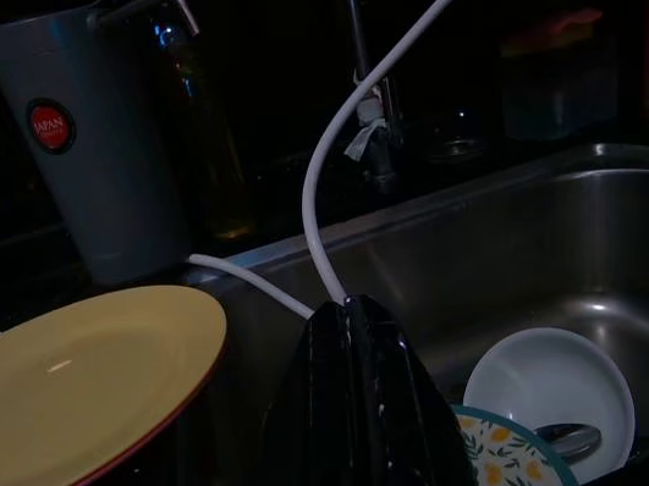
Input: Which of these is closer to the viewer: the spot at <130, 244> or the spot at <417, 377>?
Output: the spot at <417, 377>
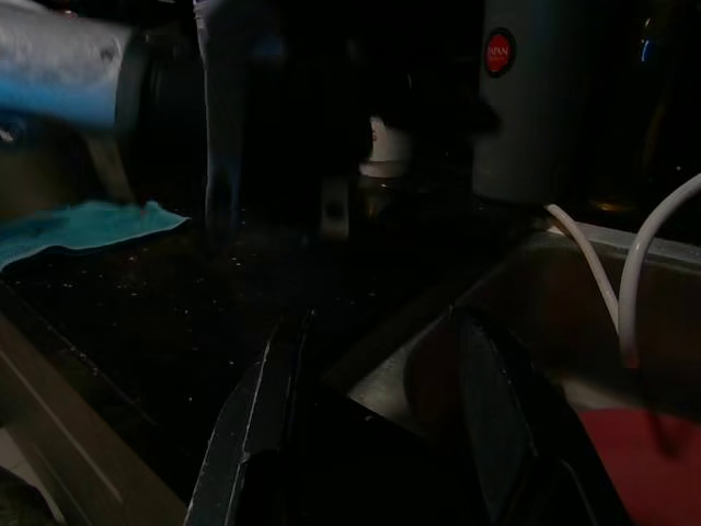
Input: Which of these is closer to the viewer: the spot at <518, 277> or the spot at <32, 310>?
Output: the spot at <32, 310>
